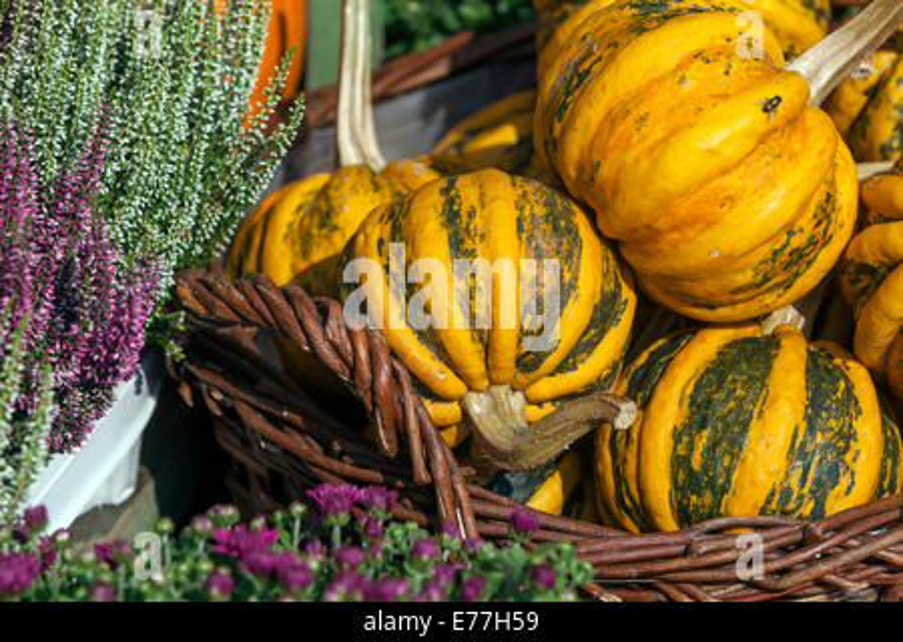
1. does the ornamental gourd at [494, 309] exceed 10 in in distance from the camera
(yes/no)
Yes.
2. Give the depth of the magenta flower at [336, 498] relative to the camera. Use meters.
Approximately 0.633 m.
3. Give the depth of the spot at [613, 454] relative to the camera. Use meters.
Approximately 0.758 m.
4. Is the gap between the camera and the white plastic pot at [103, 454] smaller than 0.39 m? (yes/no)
No.
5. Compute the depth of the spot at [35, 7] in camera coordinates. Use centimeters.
Approximately 71.6 cm.
